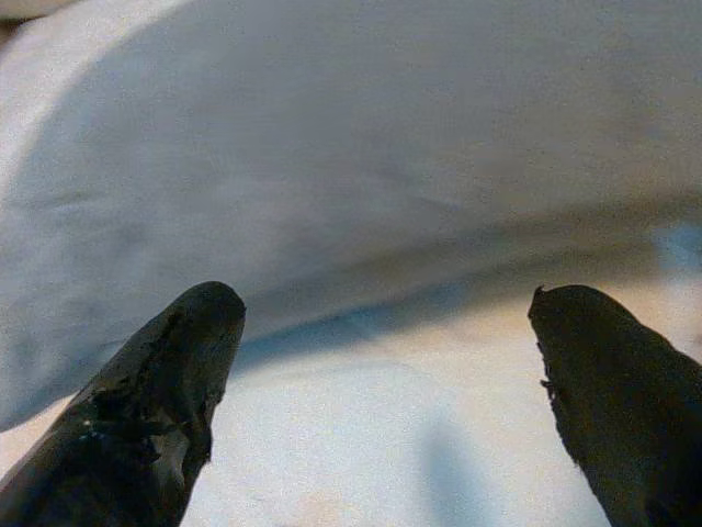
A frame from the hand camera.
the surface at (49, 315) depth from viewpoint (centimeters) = 19
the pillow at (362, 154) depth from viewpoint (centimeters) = 16
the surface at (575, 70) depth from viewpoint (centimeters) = 15
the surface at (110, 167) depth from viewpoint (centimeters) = 19
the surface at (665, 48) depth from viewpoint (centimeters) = 15
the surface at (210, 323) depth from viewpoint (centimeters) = 8
